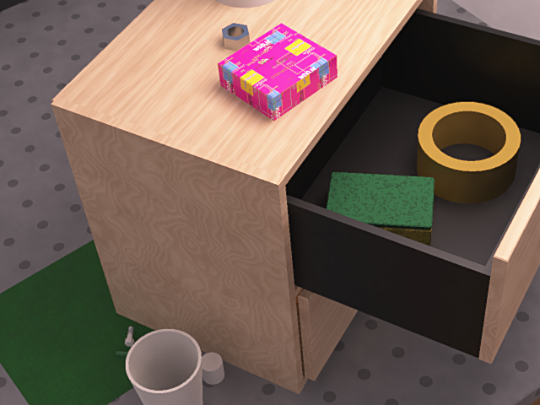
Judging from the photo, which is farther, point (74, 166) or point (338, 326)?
point (338, 326)

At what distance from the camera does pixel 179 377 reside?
3.525 ft

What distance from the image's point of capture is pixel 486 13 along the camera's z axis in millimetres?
1494

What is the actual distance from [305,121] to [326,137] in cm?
15.8

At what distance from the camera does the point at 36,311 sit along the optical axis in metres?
1.190

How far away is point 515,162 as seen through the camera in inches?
39.91

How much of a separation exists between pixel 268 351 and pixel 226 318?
0.188 ft

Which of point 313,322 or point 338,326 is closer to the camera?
point 313,322

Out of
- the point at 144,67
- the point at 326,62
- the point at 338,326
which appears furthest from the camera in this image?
the point at 338,326

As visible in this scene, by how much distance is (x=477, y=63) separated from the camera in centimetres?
106.4

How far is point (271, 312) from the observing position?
99.4cm

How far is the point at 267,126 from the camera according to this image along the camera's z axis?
894 mm

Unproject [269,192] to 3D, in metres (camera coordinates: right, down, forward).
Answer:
(0.000, -0.008, 0.856)

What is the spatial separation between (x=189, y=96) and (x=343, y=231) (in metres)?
0.198

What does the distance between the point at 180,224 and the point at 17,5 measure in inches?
32.28

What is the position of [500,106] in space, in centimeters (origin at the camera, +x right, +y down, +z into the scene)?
(25.5, -10.6, 108.8)

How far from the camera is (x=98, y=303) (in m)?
1.192
